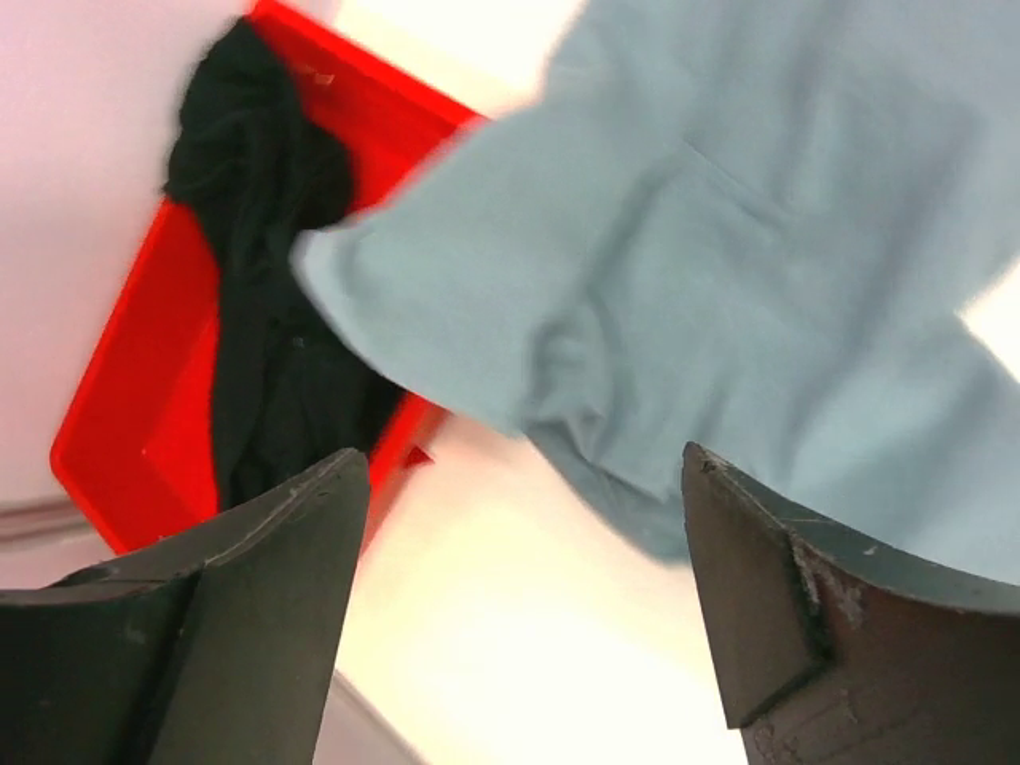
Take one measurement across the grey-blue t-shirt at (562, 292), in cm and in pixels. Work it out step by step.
Physical size ≈ 35.4 cm
Edge pixels: (306, 292), (980, 292)
Size in the image = 980 − 306 = 674 px
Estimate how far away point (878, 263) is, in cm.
34.5
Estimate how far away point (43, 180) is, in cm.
43.2
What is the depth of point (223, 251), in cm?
50.4
